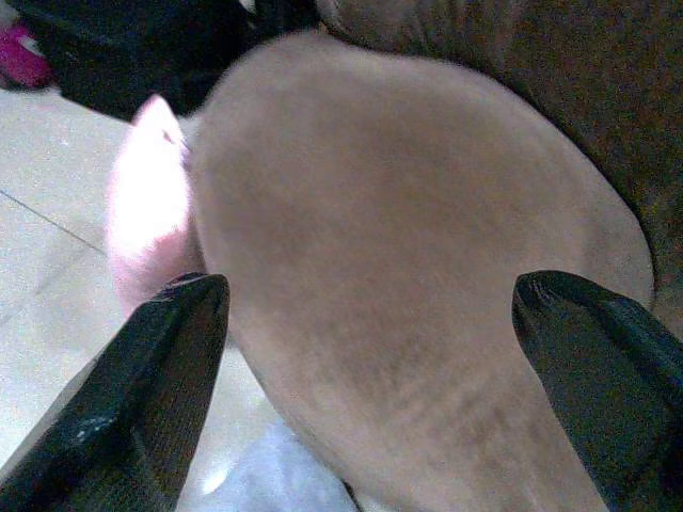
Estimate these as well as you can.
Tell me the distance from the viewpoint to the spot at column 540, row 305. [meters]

approx. 0.090 meters

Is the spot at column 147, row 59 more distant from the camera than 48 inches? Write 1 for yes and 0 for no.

0

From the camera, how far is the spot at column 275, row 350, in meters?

approx. 0.415 meters

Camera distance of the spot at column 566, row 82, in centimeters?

approx. 57.6 centimeters

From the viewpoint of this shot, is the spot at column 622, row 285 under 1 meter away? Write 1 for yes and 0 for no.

1

